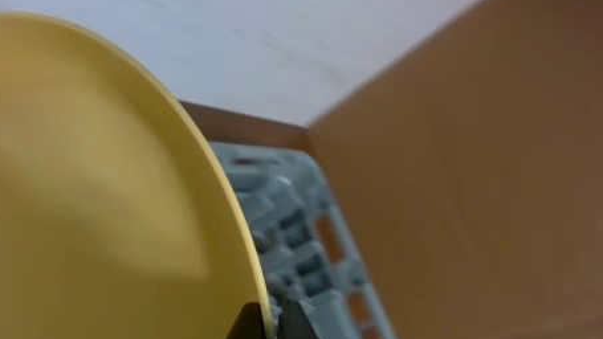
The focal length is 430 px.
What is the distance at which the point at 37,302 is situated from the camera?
0.117 meters

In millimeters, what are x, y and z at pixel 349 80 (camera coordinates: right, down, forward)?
(71, -137, 673)

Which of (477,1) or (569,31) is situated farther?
(477,1)

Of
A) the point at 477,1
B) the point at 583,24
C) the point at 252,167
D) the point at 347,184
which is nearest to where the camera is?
the point at 252,167

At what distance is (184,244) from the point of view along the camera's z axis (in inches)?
4.33

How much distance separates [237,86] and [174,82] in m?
0.093

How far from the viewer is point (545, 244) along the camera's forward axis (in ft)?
1.739

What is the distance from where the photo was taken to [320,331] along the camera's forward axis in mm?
494

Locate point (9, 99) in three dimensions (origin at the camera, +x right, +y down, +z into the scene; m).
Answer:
(-0.090, -0.022, 0.126)

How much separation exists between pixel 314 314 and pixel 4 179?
1.393 ft

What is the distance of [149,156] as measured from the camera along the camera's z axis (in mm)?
114

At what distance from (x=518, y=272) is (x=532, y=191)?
10.0cm

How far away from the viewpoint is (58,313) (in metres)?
0.115

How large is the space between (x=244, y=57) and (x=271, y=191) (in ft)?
0.553

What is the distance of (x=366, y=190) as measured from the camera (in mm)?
679

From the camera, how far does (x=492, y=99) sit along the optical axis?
0.579 metres

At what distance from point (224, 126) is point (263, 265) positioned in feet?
0.695

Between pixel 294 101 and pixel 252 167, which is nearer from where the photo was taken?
pixel 252 167

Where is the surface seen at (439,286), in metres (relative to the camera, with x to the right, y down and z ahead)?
(0.186, 0.160, 0.600)

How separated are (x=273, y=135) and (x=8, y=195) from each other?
56.8 centimetres

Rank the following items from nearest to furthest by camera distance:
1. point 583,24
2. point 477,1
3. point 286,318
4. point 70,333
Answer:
point 286,318, point 70,333, point 583,24, point 477,1

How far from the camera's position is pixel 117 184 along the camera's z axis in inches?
4.57

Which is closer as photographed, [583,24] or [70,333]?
[70,333]
